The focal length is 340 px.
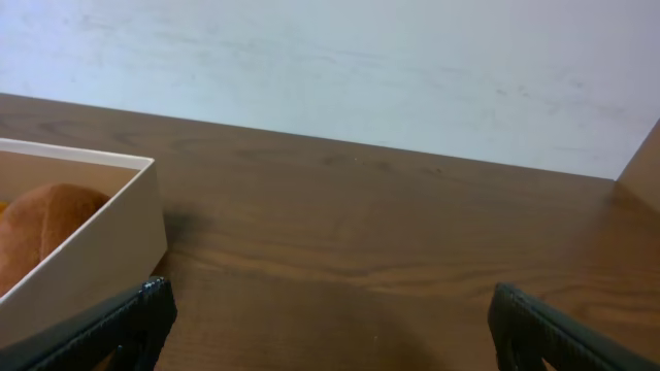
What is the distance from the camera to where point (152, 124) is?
57.0 cm

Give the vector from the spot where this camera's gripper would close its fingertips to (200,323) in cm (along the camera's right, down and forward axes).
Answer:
(-10.2, 7.8, 17.4)

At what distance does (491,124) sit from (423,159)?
5.15 inches

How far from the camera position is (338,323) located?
0.937ft

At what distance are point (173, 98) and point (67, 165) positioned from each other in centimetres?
34.5

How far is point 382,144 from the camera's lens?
609mm

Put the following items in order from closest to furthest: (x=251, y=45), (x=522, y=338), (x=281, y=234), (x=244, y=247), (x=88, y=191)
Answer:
1. (x=522, y=338)
2. (x=88, y=191)
3. (x=244, y=247)
4. (x=281, y=234)
5. (x=251, y=45)

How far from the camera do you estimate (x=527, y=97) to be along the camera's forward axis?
552 millimetres

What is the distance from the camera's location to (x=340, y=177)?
19.63 inches

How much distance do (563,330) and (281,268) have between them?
0.935 ft

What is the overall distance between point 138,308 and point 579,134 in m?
0.707

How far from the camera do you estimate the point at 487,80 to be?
542 millimetres

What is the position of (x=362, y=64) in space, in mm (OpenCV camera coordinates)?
(57, -193, 539)

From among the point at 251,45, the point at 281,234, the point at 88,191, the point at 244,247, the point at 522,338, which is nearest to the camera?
the point at 522,338

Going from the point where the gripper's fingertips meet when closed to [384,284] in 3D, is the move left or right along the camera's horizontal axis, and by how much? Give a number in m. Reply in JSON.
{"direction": "right", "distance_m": 0.056}

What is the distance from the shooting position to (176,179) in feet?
1.437

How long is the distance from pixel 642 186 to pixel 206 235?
0.708 m

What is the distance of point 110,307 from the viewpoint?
0.072m

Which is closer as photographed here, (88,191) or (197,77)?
(88,191)

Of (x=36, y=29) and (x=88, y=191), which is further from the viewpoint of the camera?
(x=36, y=29)

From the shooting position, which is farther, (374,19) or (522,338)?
(374,19)

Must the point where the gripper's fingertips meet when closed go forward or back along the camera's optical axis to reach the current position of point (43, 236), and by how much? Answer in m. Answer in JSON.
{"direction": "forward", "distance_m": 0.125}

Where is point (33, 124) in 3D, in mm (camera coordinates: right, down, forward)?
(-457, -93, 516)

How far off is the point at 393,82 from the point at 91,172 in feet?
1.445

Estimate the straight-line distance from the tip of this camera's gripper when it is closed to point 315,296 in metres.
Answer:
0.223

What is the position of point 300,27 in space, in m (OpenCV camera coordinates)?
(-0.041, -0.243, 0.517)

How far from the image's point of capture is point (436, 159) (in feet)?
1.954
